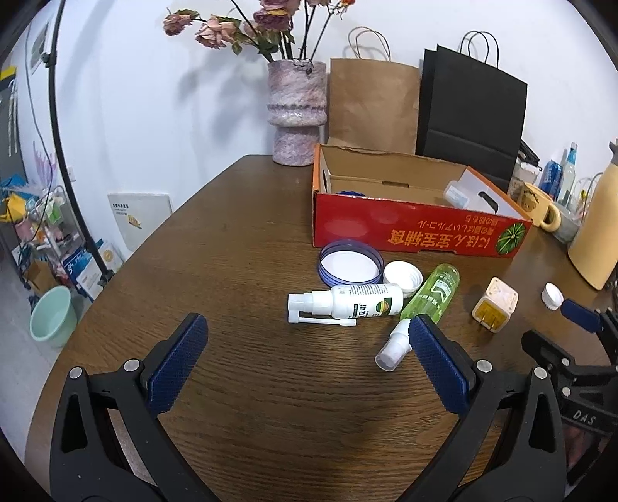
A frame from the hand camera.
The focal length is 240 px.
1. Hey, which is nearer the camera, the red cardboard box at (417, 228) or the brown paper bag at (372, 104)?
red cardboard box
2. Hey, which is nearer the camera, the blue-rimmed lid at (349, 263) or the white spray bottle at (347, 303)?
white spray bottle
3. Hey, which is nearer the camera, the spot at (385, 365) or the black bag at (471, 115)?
spot at (385, 365)
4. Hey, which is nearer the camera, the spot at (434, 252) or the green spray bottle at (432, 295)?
green spray bottle at (432, 295)
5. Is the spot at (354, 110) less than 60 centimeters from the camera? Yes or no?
Yes.
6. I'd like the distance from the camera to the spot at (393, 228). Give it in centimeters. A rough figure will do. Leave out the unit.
25
